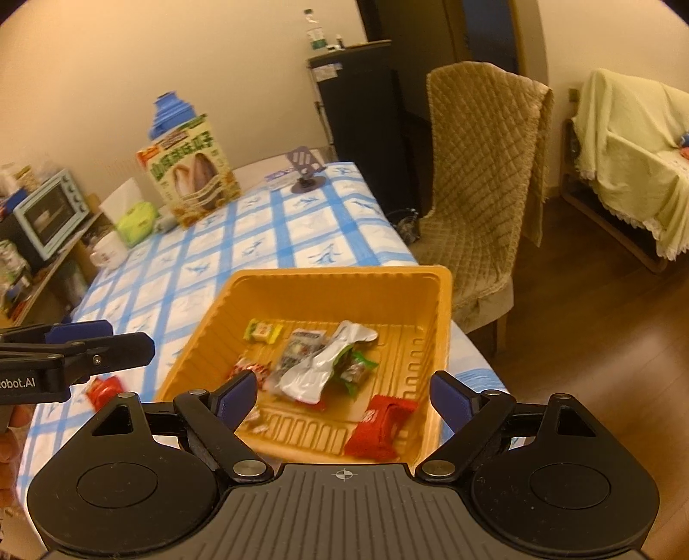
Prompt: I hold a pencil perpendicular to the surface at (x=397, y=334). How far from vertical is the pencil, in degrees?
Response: 2°

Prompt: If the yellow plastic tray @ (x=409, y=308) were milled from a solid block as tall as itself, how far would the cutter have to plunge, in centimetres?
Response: 6 cm

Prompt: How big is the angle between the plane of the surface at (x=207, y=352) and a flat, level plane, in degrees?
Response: 75°

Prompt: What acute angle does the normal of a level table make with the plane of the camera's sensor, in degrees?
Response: 39°

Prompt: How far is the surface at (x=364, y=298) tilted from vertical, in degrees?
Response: 14°

